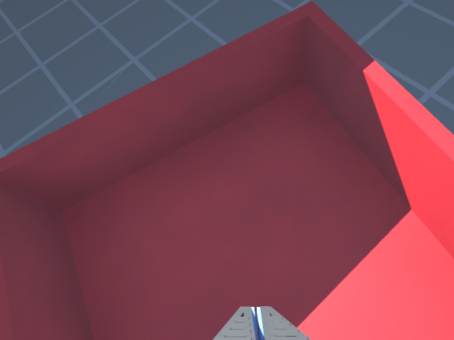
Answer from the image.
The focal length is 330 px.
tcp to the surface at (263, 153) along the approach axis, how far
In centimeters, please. 7.4cm.
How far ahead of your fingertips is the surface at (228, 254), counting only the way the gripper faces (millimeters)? 41mm.
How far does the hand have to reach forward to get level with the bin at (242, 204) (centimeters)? 5.7cm.
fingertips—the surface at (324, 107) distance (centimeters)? 12.0cm.
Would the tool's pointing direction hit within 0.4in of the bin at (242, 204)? No.
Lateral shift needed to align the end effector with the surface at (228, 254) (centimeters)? Left by 1.0cm.
